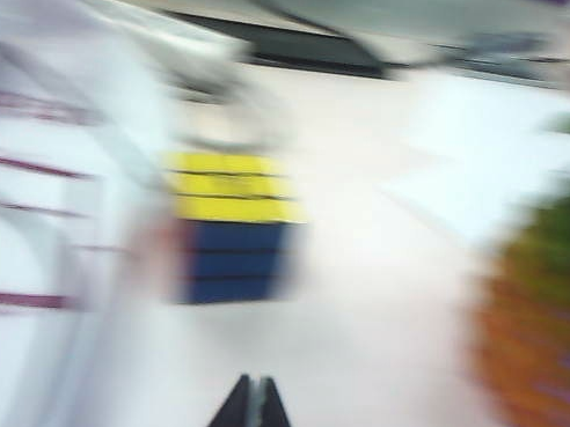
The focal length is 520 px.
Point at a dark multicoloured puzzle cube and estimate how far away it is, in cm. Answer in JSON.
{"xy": [236, 208], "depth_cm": 25.5}
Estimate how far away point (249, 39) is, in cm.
58.4
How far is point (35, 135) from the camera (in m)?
0.302
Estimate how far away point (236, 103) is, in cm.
46.8
